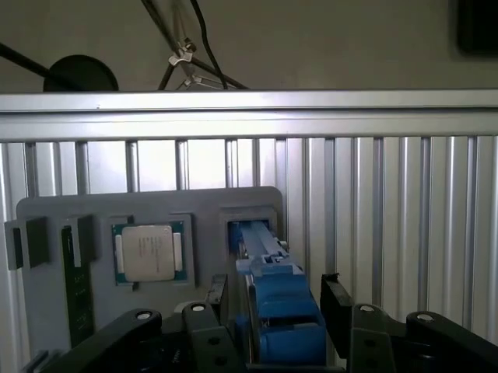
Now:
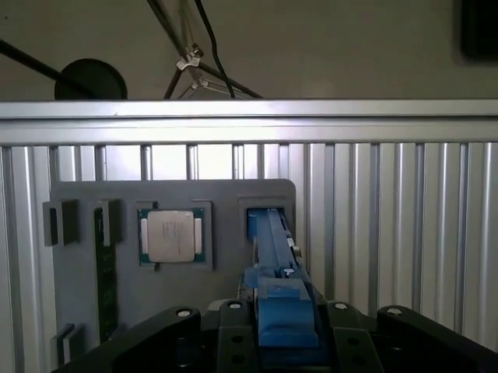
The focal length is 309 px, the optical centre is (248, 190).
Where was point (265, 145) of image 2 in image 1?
[261, 140]
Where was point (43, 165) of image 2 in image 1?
[19, 164]
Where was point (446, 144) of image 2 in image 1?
[453, 137]
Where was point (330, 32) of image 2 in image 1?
[325, 27]
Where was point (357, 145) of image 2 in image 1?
[359, 139]
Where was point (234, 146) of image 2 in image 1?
[227, 141]
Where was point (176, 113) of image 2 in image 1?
[163, 106]
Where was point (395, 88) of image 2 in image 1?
[392, 84]
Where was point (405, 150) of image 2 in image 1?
[410, 144]
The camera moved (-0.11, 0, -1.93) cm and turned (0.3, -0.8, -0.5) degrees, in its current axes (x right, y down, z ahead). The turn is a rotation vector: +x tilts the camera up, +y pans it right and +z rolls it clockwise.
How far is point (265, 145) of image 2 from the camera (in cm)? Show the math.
In image 1: (261, 140)
Lens distortion: small
With the camera's turn undone = (261, 140) rotated by (-0.3, 0.8, 0.5) degrees = (266, 142)
Shift in y = 142 - 145 = -3 px, too small to triangulate
Estimated depth ≈ 27.0 cm
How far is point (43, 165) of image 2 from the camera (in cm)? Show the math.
In image 1: (19, 164)
Lens distortion: small
With the camera's turn undone = (19, 164) rotated by (-0.3, 0.8, 0.5) degrees = (26, 164)
Shift in x = 26 - 43 = -17 px
Pixels from centre = 26 - 248 = -222 px
Depth = (focal length · move right - pixels from centre · move ahead) / shift = (309 · (-0.11) - (-222) · (-1.93)) / (-17) = (-33.99 - 428.46) / (-17) = -462.45 / (-17) = 27.2 cm
